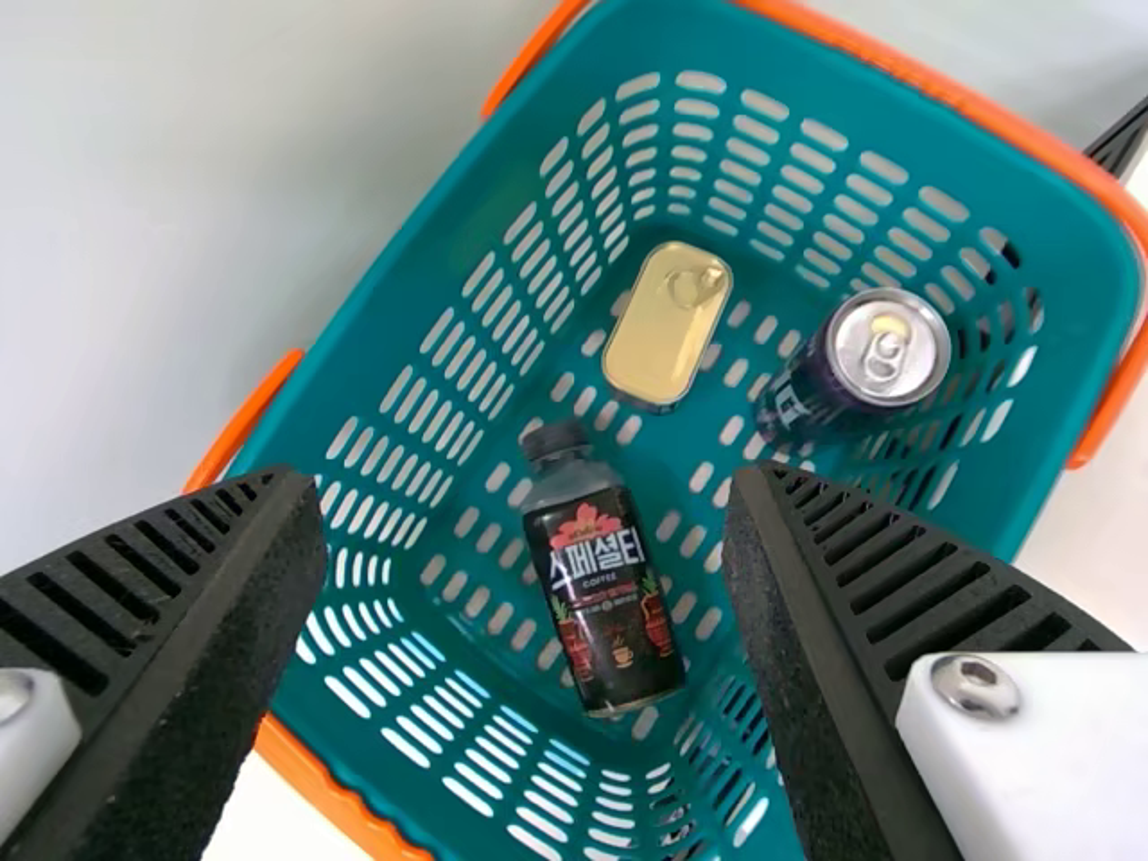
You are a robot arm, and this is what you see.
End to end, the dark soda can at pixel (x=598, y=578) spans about 161 mm.
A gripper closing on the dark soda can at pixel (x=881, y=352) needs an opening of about 48 mm.
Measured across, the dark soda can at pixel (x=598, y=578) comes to 61 mm.
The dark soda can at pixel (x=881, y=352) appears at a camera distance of 313 mm.
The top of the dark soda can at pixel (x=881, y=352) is 66 mm above the table.
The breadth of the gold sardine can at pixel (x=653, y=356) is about 54 mm.
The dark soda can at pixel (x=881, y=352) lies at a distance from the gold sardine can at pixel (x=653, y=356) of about 144 mm.
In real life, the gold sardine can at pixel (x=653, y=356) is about 106 mm long.
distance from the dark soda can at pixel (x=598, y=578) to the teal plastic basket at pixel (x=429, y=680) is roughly 107 mm
